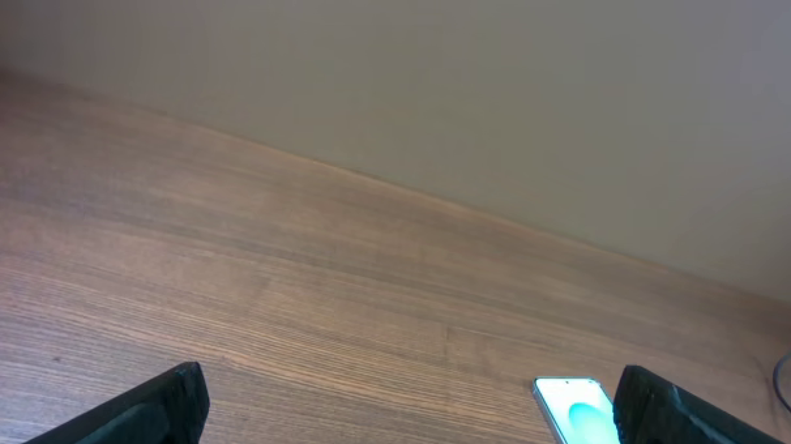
left or right of the jaws: the phone
1: right 2: left

1

Up or down relative to the camera picture to get the arm pointing at the phone?
1: up 2: down

2

if the hand moves 40 centimeters straight ahead, does it still fall short of the phone
1: Yes 2: No

2

